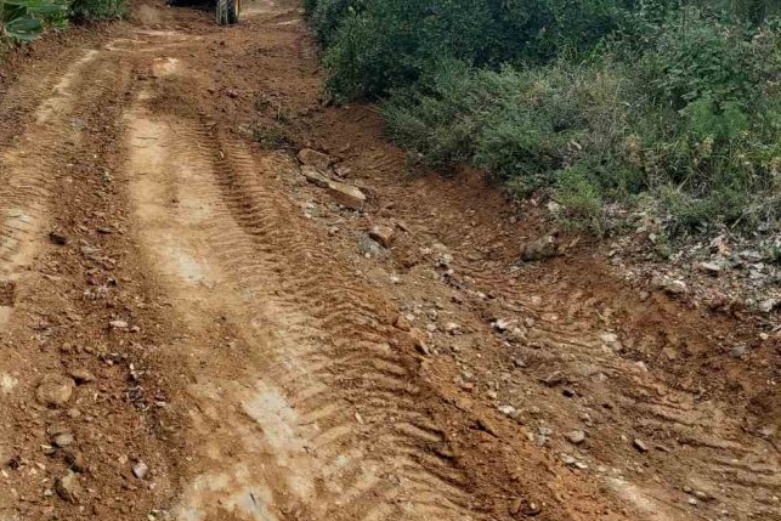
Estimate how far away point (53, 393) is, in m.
3.586
